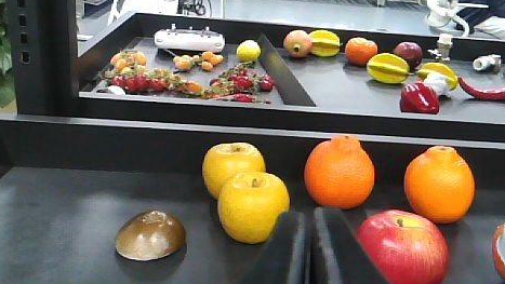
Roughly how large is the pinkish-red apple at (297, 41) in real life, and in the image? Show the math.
Real size ~ 7.5 cm
Edges: (297, 29), (297, 57)
Size in pixels = 57 - 29 = 28 px
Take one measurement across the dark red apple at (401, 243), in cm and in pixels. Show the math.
Real size ~ 9.0 cm
Edges: (373, 215), (440, 282)
Size in pixels = sqrt((440 - 373)**2 + (282 - 215)**2) = 95 px
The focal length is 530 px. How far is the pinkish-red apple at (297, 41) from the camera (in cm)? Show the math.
Depth = focal length * real size / size in pixels = 530 * 7.5 / 28 = 142.0 cm
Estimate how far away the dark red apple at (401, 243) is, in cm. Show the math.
Depth = focal length * real size / size in pixels = 530 * 9.0 / 95 = 50.2 cm
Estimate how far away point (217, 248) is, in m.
0.605
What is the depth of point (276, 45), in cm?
150.4
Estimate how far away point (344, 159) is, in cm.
69.1
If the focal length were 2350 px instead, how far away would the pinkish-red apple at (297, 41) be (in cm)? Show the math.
Depth = focal length * real size / size in pixels = 2350 * 7.5 / 28 = 629.5 cm
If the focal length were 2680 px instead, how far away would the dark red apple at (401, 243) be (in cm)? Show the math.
Depth = focal length * real size / size in pixels = 2680 * 9.0 / 95 = 253.9 cm
